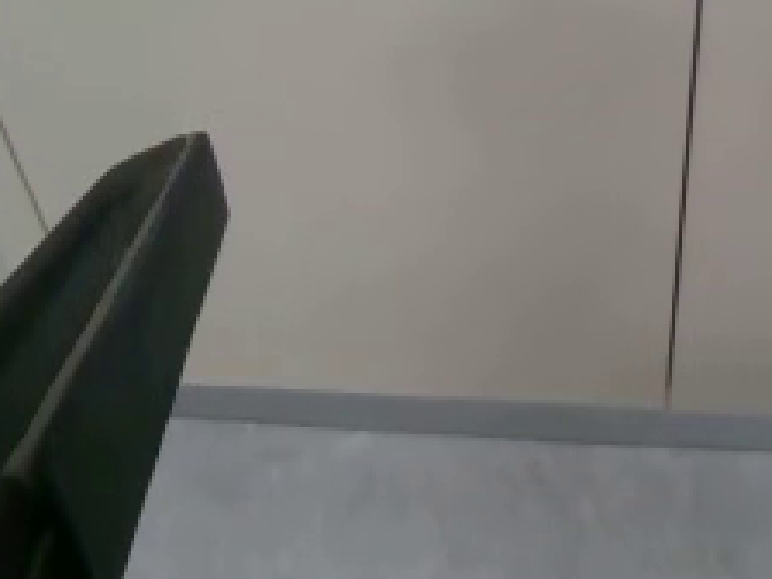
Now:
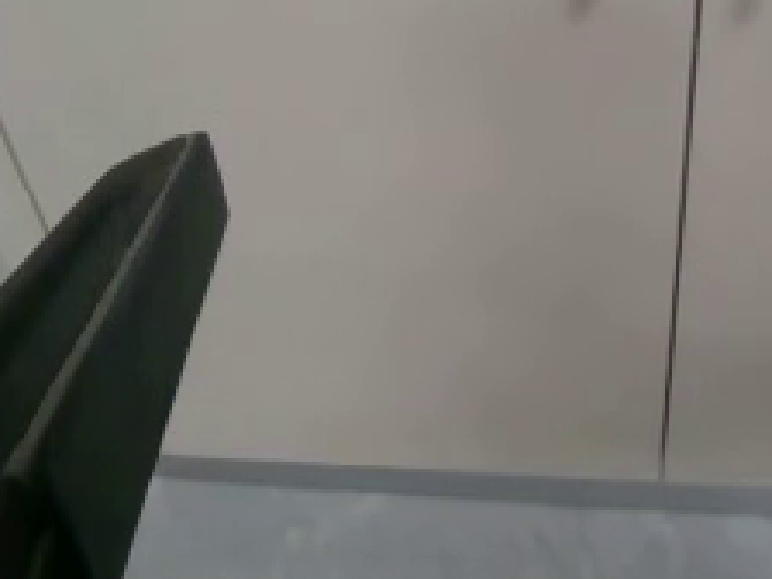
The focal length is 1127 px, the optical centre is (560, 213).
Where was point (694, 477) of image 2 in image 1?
[701, 406]
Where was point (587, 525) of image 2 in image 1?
[587, 463]
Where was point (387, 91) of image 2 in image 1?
out of view
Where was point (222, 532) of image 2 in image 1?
[197, 469]
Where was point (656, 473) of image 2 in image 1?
[661, 401]
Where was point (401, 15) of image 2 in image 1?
out of view
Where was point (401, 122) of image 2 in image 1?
out of view
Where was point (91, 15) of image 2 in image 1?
out of view
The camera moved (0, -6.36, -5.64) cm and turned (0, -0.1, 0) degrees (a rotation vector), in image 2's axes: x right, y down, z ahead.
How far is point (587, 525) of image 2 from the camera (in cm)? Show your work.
In image 1: (587, 463)
Lens distortion: small
With the camera's turn undone = (587, 463) rotated by (0, 0.1, 0) degrees = (589, 463)
Disparity in y = 463 - 525 = -62 px
Pixels from centre = 463 - 213 = 250 px
Depth = (focal length * move down - pixels from centre * move ahead) / disparity = (1127 * (-6.36) - 250 * (-5.64)) / (-62) = (-7167.72 - (-1410)) / (-62) = -5757.72 / (-62) = 92.9 cm
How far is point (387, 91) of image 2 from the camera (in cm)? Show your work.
In image 1: out of view, so can't triangulate
Depth: about 59.8 cm
